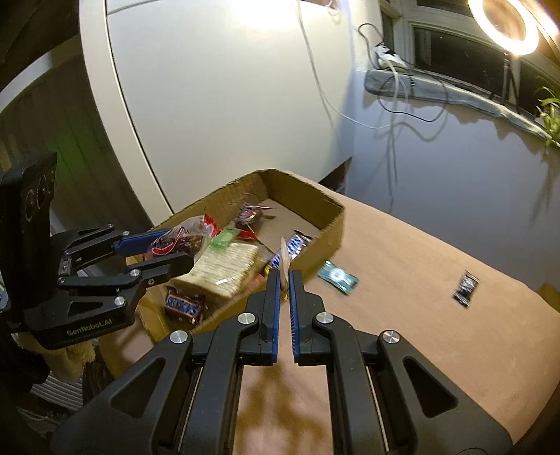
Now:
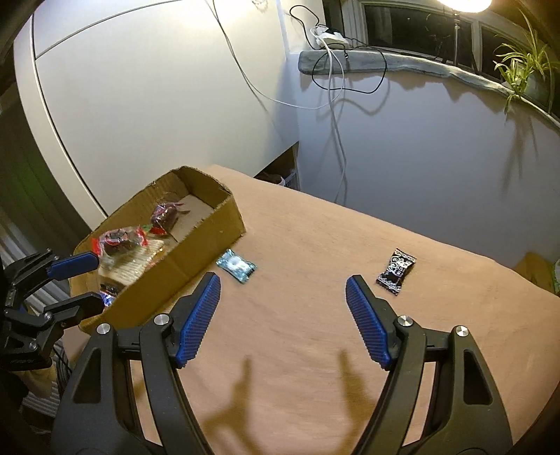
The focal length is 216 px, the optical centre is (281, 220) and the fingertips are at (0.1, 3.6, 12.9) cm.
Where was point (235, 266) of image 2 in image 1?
[337, 278]
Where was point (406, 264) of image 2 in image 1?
[473, 283]
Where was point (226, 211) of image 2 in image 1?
[339, 224]
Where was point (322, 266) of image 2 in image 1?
[412, 281]
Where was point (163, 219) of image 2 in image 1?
[252, 222]
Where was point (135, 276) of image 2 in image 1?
[234, 284]
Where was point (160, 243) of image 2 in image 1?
[255, 248]
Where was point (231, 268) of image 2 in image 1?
[334, 279]
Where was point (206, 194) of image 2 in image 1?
[297, 201]
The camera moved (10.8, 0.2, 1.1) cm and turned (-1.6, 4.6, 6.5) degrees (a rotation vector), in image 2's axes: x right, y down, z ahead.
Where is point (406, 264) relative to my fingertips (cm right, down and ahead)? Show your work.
In image 1: (473, 283)
Lens distortion: too large to triangulate
Estimated depth ≈ 19.8 cm
Right of the camera ≈ 13.2 cm
Down from the camera ≈ 4.7 cm
Offset = (right, down, depth) - fingertips = (13.2, 4.7, 19.8) - (0.1, 3.6, 12.9) = (13.1, 1.1, 6.9) cm
Is that point where the fingertips would close? no
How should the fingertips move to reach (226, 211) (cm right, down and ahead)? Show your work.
In image 1: (339, 224)
Lens distortion: small
Corrected for the turn = (339, 224) rotated by (1.6, -4.6, -6.5) degrees = (321, 212)
Shift in x = 321 - 226 = 95 px
Pixels from centre = 321 - 281 = 40 px
Depth = (focal length × move right - pixels from centre × move ahead) / shift = (216 × 10.8 - 40 × 1.1) / 95 = (2332.8 - 44) / 95 = 2288.8 / 95 = 24.1 cm
Right of the camera ≈ -6.3 cm
Down from the camera ≈ -1.0 cm
Offset = (right, down, depth) - fingertips = (-6.3, -1.0, 24.1) - (0.1, 3.6, 12.9) = (-6.4, -4.6, 11.2) cm
Is that point where the fingertips would close? no
